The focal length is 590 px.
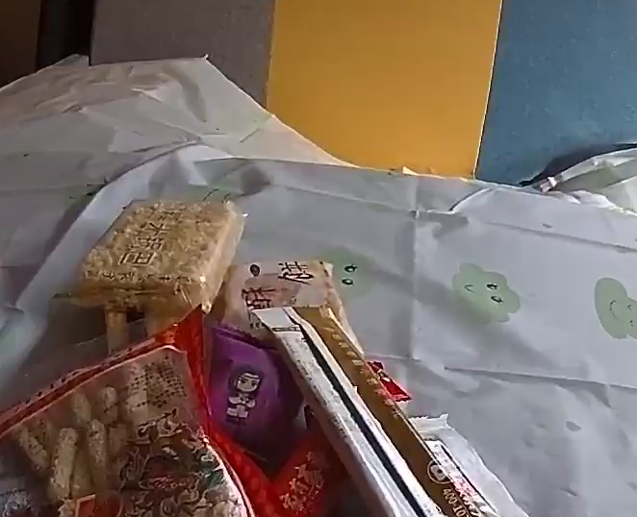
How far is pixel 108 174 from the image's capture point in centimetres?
49.9

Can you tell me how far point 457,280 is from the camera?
377 mm

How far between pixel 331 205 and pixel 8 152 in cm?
38.7

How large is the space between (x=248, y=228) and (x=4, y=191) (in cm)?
25.8

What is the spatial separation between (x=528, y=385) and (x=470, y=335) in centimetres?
4.8

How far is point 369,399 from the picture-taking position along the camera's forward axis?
0.782 ft

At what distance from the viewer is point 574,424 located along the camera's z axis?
0.271 m

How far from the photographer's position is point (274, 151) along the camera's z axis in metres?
0.862

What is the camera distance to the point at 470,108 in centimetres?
96.5

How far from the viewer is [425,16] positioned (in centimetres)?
92.9

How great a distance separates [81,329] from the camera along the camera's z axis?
321 millimetres

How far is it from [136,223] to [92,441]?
0.502 ft

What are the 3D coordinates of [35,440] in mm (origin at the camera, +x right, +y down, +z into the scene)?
(-130, 75, 236)

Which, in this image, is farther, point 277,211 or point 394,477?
point 277,211

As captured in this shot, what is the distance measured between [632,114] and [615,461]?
2.787ft

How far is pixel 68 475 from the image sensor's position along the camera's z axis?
221 millimetres

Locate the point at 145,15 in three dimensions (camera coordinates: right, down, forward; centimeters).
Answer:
(-33.0, -47.1, 102.7)

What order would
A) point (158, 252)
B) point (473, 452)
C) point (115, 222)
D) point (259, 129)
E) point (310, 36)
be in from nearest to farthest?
point (473, 452), point (158, 252), point (115, 222), point (259, 129), point (310, 36)

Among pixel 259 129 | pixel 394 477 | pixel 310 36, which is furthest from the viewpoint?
pixel 310 36

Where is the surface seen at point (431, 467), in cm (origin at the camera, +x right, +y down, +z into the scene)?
(4.1, 7.7, 20.5)

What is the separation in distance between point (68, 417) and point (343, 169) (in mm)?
336

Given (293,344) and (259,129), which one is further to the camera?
(259,129)

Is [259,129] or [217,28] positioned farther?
[217,28]
